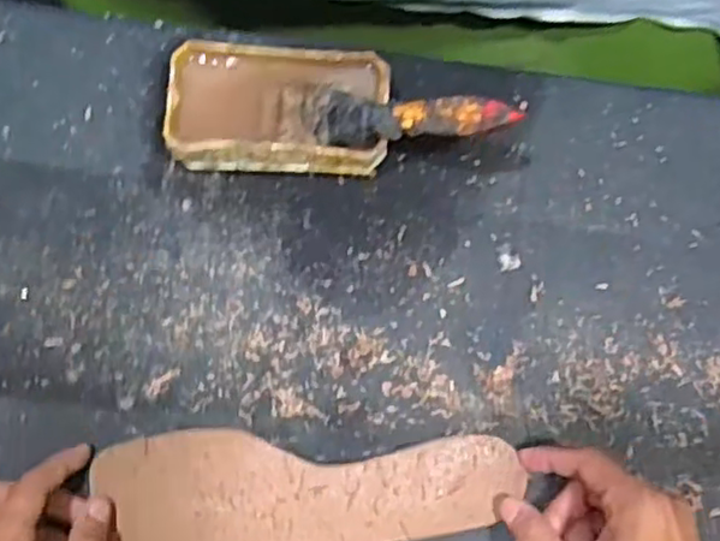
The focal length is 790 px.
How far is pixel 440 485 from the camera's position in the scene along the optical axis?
1.467ft

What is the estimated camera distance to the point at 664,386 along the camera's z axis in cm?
50.0

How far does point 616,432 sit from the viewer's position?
0.486 meters

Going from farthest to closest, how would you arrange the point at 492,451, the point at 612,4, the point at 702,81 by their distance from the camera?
the point at 702,81, the point at 612,4, the point at 492,451

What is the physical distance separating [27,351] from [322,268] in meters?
0.187

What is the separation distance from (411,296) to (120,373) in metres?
0.185

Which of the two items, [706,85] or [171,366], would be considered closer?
[171,366]

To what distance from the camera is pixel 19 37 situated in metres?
0.496

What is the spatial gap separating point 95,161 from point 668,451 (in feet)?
1.289

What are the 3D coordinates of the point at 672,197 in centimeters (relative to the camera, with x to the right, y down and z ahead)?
(19.6, -4.6, 49.3)

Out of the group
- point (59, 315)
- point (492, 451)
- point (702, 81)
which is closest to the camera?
point (492, 451)

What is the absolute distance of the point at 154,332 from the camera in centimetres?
49.6

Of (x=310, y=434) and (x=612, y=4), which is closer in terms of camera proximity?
(x=310, y=434)

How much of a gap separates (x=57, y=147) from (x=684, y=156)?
388 millimetres

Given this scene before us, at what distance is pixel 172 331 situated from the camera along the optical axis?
1.627ft

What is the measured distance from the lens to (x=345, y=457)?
46.0 centimetres

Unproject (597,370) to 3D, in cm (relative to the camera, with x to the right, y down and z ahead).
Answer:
(15.2, 6.4, 50.1)

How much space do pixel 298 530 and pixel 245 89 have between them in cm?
25.7

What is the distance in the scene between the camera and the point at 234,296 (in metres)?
0.500

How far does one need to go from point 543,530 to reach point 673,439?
0.124 meters

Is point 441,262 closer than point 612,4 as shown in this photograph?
Yes

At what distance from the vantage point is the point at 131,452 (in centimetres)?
45.0

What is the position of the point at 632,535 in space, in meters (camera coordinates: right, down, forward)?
(0.132, 0.128, 0.377)
